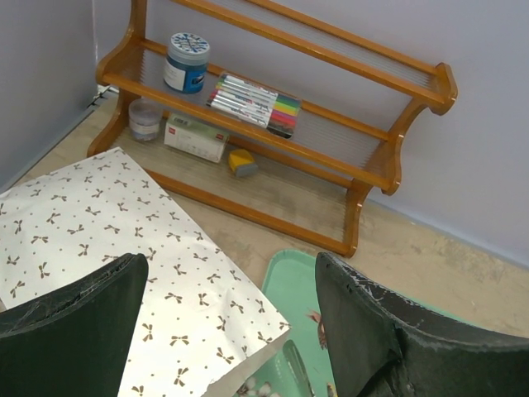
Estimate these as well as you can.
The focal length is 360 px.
Measured across, the jar located at 187,49 comes to 6.0 centimetres.
The scene depth at the jar located at 187,49 is 51.9 centimetres.
The longest measurement of the jar located at 187,49 is around 8.8 centimetres.
